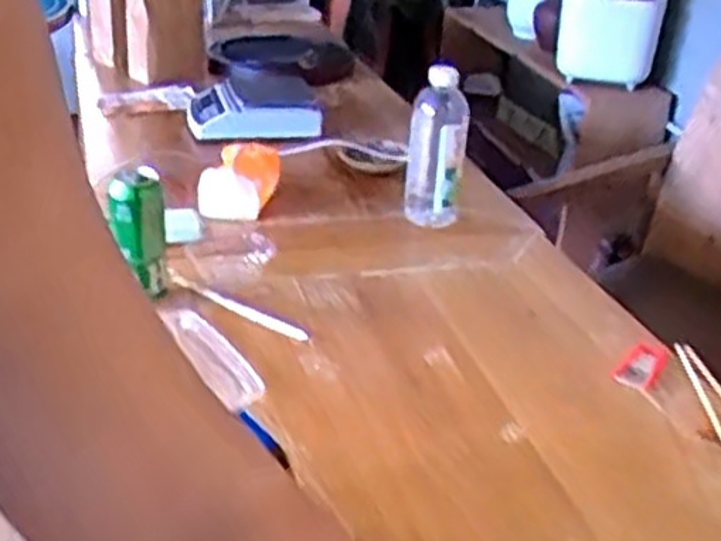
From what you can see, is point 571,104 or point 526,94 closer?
point 571,104

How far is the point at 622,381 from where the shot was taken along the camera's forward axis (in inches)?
43.05

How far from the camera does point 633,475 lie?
951mm

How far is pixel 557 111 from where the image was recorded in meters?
2.305

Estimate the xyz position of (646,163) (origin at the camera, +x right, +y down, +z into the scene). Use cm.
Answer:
(59.3, -22.2, 198.4)

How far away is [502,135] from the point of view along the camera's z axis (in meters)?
2.644

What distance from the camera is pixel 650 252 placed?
195.6cm

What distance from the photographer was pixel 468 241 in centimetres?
143.3

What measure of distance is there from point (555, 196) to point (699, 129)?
792 mm

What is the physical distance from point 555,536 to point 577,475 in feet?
0.296

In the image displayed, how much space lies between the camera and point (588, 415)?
1.047 meters

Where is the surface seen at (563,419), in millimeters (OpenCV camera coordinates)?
(220, 162, 1039)

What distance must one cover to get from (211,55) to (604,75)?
90.5 centimetres

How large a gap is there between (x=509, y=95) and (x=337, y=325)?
1.610 meters

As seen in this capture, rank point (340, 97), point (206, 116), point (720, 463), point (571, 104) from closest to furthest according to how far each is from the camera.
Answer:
point (720, 463) → point (206, 116) → point (340, 97) → point (571, 104)

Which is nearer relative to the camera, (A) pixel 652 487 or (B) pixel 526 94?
(A) pixel 652 487

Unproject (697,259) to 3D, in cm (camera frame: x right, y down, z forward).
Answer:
(62.2, -2.0, 176.5)

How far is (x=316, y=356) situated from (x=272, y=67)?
118.0cm

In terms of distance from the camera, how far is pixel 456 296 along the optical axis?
126.5 cm

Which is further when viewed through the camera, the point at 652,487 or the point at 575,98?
the point at 575,98

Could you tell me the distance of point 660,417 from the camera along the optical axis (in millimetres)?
1014

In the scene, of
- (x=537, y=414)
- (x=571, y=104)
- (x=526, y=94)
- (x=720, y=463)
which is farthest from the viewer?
(x=526, y=94)

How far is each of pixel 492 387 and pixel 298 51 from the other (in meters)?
1.273
